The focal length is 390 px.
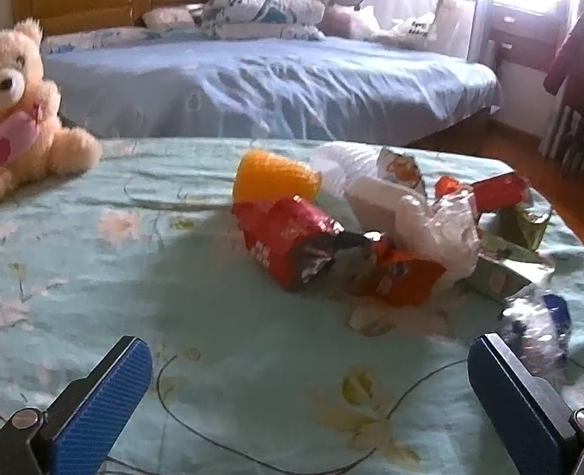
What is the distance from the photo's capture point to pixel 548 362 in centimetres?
17.1

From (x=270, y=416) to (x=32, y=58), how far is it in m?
0.454

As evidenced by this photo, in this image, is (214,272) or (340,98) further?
(340,98)

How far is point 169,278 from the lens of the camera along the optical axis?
0.283m

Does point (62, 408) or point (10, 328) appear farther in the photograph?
point (10, 328)

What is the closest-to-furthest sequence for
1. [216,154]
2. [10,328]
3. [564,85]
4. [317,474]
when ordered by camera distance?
[317,474] → [10,328] → [216,154] → [564,85]

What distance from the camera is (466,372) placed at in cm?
21.7

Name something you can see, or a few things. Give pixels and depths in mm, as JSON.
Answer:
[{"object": "orange toy", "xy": [272, 176], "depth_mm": 338}, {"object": "red wrapper", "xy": [288, 235], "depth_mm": 273}, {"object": "teddy bear", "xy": [6, 110], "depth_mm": 329}, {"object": "blue bag", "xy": [541, 326], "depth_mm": 190}]

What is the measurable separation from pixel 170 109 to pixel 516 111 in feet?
8.448

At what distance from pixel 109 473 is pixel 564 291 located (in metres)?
0.370

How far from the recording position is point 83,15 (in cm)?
185.0

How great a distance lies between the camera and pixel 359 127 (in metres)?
0.832

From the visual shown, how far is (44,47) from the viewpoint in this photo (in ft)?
5.138

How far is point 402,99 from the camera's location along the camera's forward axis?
94.3 cm

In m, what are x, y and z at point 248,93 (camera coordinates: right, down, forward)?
(-0.078, -0.251, 0.641)

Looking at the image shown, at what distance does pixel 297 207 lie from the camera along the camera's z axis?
285 millimetres

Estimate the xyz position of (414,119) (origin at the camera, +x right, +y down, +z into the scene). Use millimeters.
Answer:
(352, -339, 1038)

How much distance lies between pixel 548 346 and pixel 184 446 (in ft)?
0.671
